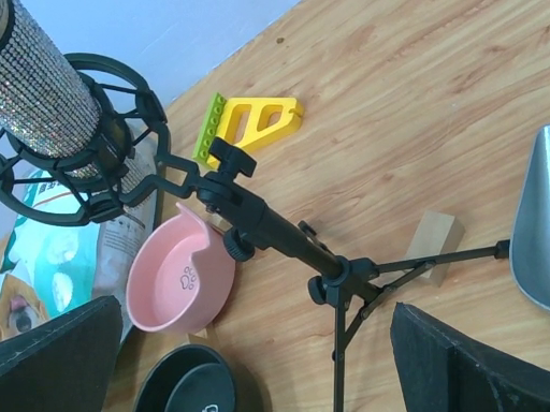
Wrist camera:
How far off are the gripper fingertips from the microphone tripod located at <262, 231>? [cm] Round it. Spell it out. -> twelve centimetres
